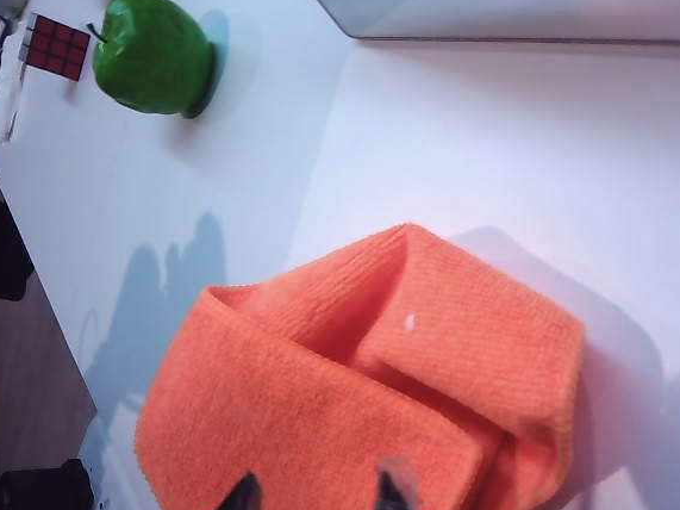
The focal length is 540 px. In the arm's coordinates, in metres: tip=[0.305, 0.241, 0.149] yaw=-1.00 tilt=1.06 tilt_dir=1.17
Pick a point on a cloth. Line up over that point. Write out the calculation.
Cloth: pixel (394, 347)
Going straight down, the gripper lands at: (550, 463)
Error right in the image ~ -0.039 m
Error up in the image ~ 0.032 m
Image right, in the arm's axes = (cos(yaw), sin(yaw)) = (cos(-1.00), sin(-1.00)) = (0.540, -0.841)
Image up, in the arm's axes = (-sin(yaw), cos(yaw)) = (0.841, 0.540)
Move = error right * image right + error up * image up = -0.039 * (0.540, -0.841) + 0.032 * (0.841, 0.540) = (0.006, 0.050) m
New position = tip + move = (0.305, 0.241) + (0.006, 0.050) = (0.311, 0.291) m
Distance to move = sqrt(0.006**2 + 0.050**2) = 0.050 m
Lined up before the move (within 0.02 m)? 0.050 >= 0.02, so no
